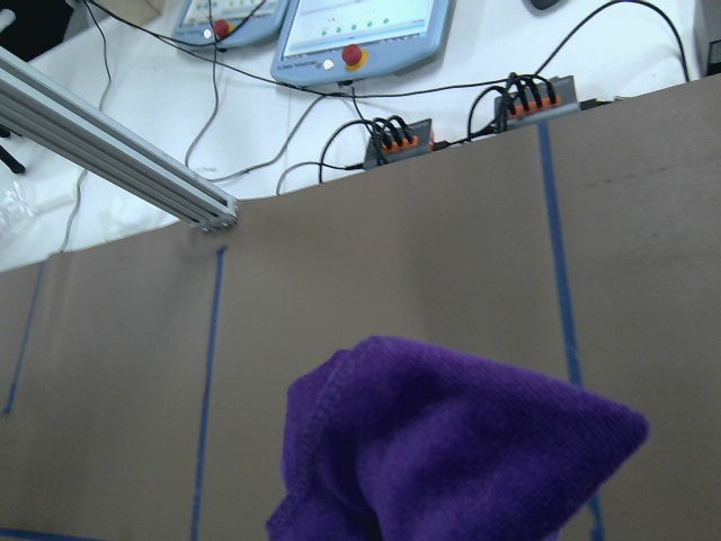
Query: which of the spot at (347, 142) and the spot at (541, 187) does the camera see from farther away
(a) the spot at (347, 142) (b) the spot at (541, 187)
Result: a
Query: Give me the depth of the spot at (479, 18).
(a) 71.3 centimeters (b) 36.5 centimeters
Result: a
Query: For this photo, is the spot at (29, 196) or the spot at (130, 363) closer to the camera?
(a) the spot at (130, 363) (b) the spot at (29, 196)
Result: a
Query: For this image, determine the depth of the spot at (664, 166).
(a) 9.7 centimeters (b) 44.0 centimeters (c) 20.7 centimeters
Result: b
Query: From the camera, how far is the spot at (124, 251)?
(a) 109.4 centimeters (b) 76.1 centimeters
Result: b
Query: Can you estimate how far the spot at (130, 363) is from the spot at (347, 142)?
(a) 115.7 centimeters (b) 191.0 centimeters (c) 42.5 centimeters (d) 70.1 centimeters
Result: c
